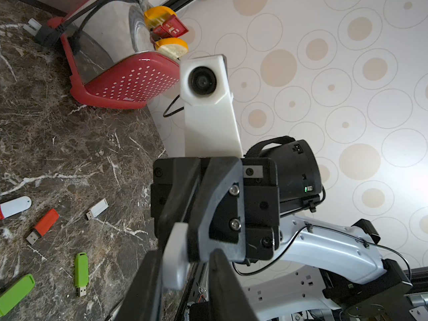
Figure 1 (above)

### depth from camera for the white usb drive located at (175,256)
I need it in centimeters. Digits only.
9.1

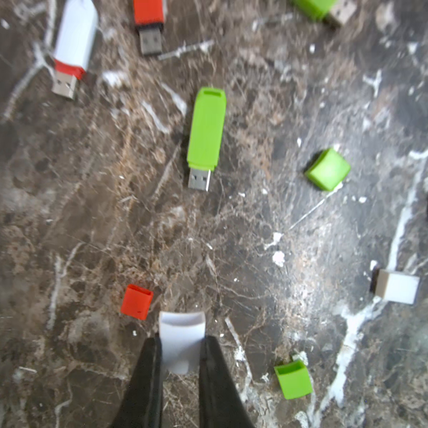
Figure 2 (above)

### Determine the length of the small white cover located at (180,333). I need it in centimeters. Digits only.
2.3

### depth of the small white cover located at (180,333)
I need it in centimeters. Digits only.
8.9

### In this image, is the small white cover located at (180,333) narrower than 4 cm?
Yes.

